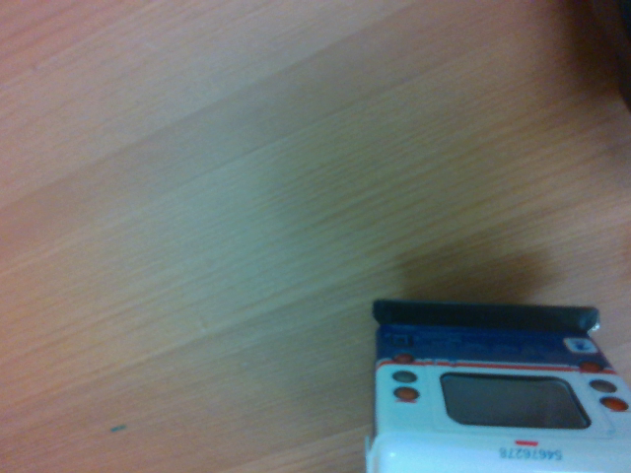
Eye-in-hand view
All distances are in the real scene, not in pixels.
Tell me how far it is between the spot at pixel x=275, y=25 and the spot at pixel x=172, y=283. Answer: Estimated: 0.082 meters.
how far apart the spot at pixel x=203, y=60 and the spot at pixel x=594, y=168 Answer: Around 0.106 meters, point to point.
What's the spatial distance between the spot at pixel x=379, y=77 and the spot at pixel x=182, y=52? Answer: 0.053 meters or so.
Find the depth of the spot at pixel x=182, y=52. Answer: Estimated at 0.160 meters.
what is distance of the spot at pixel x=275, y=25 to the camera Answer: That's 0.156 meters.
Tell me the distance from the camera to the spot at pixel x=86, y=126. Answer: Estimated at 0.169 meters.
How far does the spot at pixel x=203, y=60 lie from the point of view of this shot? Answer: Approximately 0.161 meters.
